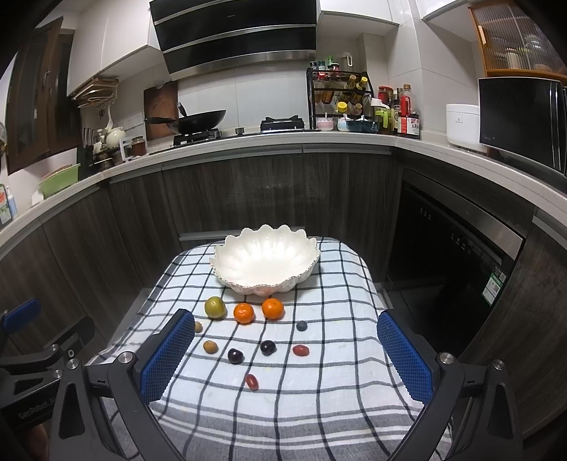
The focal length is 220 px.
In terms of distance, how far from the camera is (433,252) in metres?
0.589

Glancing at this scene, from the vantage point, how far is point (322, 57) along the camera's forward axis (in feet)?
3.283

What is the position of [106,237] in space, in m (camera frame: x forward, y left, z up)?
(0.853, 0.888, -0.019)

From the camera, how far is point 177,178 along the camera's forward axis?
84.0 cm

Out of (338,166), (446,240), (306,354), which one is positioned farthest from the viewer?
(338,166)

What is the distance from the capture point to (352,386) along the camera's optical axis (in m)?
0.273

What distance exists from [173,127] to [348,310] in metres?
1.100

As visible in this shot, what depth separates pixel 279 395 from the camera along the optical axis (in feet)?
0.921

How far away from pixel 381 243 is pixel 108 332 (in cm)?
141.0

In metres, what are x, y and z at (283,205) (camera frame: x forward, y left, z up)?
(0.891, 0.000, 0.101)

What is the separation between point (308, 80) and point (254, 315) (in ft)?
4.074

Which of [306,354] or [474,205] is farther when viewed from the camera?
[474,205]

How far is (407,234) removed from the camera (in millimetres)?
771

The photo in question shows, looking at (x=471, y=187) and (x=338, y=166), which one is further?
(x=338, y=166)

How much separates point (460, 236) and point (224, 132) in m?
1.312

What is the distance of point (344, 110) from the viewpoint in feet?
3.189

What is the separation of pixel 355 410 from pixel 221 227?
85.1cm

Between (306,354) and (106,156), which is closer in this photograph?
(306,354)

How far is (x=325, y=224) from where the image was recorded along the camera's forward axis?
924 millimetres

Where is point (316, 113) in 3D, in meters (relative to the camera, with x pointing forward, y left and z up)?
(1.173, -0.194, 0.696)

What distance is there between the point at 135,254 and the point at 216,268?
0.803 meters

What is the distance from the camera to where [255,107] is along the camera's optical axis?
3.935 ft

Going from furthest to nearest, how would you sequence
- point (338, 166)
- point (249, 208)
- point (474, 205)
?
point (249, 208) > point (338, 166) > point (474, 205)
